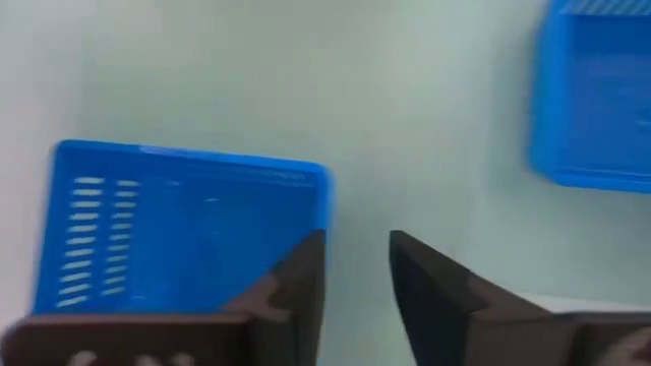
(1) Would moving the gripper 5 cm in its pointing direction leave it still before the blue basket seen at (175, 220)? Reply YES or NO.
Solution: YES
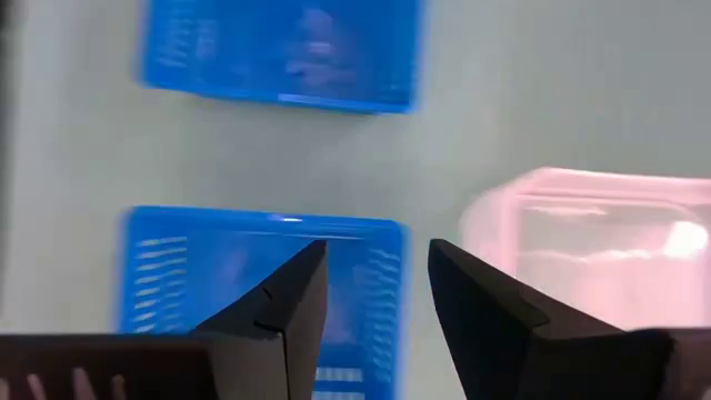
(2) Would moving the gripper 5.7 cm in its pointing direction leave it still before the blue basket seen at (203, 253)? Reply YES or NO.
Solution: YES
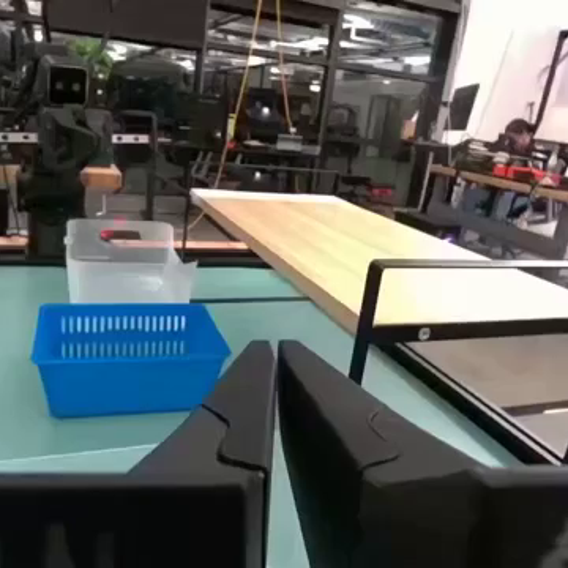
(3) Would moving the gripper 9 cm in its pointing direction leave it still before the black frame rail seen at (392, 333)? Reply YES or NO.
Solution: YES
